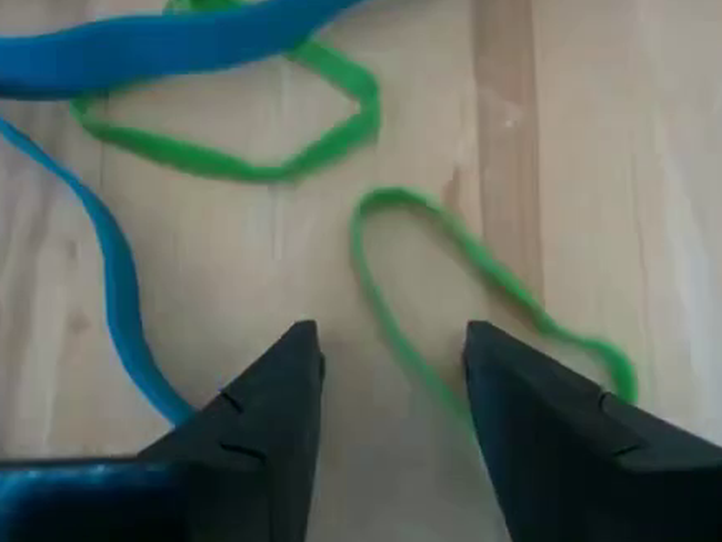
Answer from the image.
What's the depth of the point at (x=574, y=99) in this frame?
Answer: 130 millimeters
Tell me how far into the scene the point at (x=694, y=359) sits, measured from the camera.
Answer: 117 millimeters
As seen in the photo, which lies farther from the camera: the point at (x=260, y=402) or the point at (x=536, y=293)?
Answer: the point at (x=536, y=293)
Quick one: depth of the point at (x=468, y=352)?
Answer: 104 millimeters
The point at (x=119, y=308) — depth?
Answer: 102 millimeters
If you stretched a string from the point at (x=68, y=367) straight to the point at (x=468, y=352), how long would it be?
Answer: 80 millimeters
